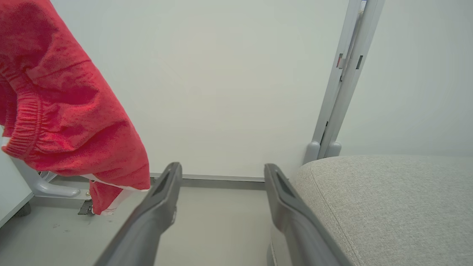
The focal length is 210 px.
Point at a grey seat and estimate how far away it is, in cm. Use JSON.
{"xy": [396, 204], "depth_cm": 28.4}
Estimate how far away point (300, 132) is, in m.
0.670
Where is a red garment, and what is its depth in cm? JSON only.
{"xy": [39, 91], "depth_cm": 17.7}
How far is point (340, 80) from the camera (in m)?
0.588
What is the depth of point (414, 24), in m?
0.492
